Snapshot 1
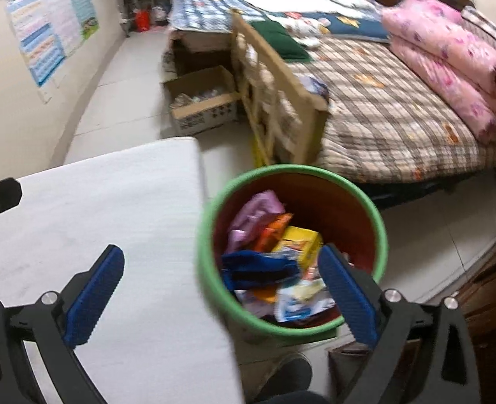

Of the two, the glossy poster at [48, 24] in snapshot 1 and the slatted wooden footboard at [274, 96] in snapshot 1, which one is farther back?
The glossy poster.

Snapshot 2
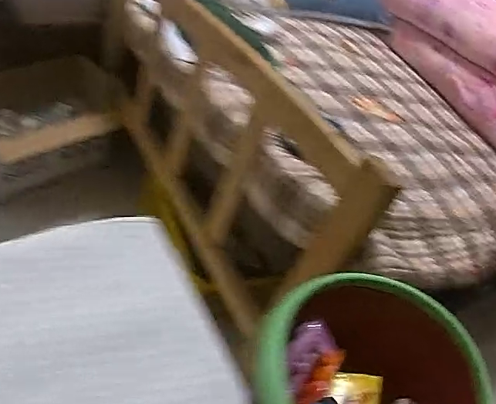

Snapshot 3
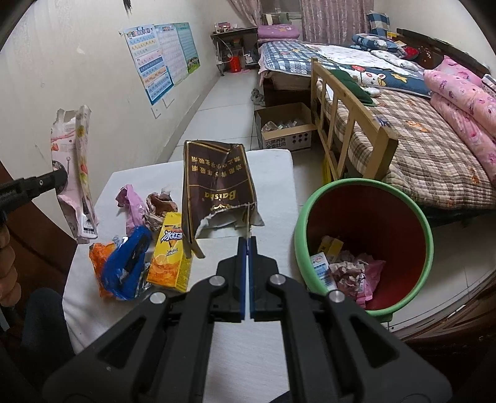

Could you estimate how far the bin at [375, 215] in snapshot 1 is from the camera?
Approximately 294mm.

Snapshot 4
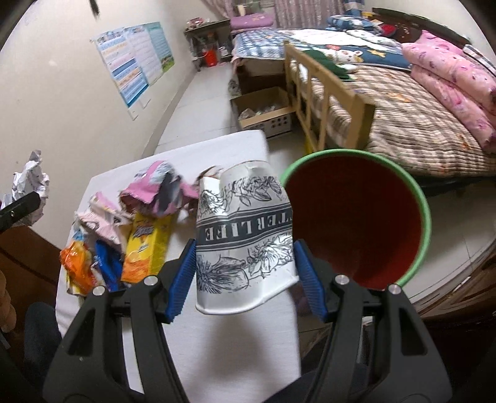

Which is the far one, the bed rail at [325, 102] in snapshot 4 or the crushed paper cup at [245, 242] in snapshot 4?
The bed rail.

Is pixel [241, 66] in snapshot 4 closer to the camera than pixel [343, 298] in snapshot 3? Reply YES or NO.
NO.

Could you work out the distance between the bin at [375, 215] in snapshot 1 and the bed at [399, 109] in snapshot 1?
Approximately 469mm.

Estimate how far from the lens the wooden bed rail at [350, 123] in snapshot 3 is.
Approximately 476mm.

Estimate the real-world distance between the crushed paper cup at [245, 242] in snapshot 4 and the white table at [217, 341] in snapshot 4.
Approximately 184mm.

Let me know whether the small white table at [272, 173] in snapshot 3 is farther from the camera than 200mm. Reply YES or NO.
YES.

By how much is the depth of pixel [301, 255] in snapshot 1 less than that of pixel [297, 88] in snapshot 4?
388mm.

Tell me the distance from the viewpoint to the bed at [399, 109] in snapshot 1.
Approximately 561mm.

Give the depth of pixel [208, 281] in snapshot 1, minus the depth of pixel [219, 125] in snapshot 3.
-1196mm.

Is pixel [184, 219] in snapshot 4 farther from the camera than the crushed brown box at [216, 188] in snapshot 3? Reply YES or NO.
YES.

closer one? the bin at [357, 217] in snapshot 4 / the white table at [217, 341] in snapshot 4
The white table.

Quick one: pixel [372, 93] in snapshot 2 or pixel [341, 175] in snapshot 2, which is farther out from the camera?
Pixel [372, 93] in snapshot 2.

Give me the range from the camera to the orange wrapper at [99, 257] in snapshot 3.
Approximately 253mm.

